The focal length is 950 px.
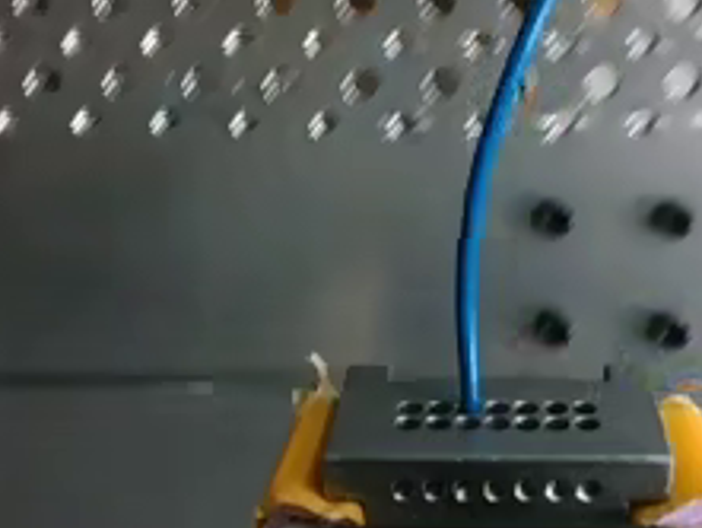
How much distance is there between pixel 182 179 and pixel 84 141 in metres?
0.03

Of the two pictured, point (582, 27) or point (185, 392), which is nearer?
point (582, 27)

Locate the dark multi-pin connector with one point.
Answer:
[497,418]

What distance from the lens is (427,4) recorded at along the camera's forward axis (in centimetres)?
23.6

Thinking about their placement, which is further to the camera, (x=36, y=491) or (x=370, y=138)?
(x=36, y=491)

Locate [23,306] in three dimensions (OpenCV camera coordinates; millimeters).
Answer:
(-85, 12, 268)

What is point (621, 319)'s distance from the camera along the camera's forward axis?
0.24 m

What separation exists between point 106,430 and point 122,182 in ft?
0.22

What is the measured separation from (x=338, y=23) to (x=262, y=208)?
0.165ft

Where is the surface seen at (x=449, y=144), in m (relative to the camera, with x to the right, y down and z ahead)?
(0.025, -0.030, 0.242)

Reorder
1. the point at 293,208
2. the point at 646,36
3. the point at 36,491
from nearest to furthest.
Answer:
1. the point at 646,36
2. the point at 293,208
3. the point at 36,491

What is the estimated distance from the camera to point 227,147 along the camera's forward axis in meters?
0.25

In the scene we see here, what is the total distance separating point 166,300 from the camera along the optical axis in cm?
26.1

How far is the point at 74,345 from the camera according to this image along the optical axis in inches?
10.54

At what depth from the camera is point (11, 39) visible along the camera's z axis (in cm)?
25.3

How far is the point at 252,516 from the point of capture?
0.888 feet

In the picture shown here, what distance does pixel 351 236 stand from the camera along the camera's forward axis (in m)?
0.25

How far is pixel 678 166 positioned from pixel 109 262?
149 millimetres

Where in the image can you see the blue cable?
(487, 170)
